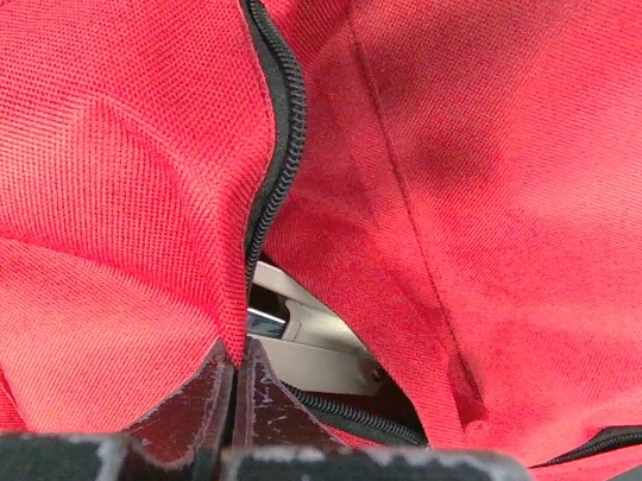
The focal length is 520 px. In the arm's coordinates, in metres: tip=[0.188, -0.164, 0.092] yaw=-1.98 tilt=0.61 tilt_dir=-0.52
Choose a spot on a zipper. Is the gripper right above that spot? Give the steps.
Zipper: at (624, 436)
Where the gripper would land: (241, 317)
Error right in the picture ≈ 0.156 m
Error up in the picture ≈ -0.056 m
Picture right, in the arm's axes = (cos(yaw), sin(yaw)) = (cos(-1.98), sin(-1.98)) = (-0.398, -0.917)
Picture up, in the arm's axes = (-sin(yaw), cos(yaw)) = (0.917, -0.398)
Move = error right × picture right + error up × picture up = 0.156 × (-0.398, -0.917) + (-0.056) × (0.917, -0.398) = (-0.113, -0.121) m
Target = tip + move = (0.188, -0.164) + (-0.113, -0.121) = (0.075, -0.285) m
Distance to move = √((-0.113)² + (-0.121)²) = 0.166 m
Lined up (within 0.02 m)? 0.166 ≥ 0.02, so no
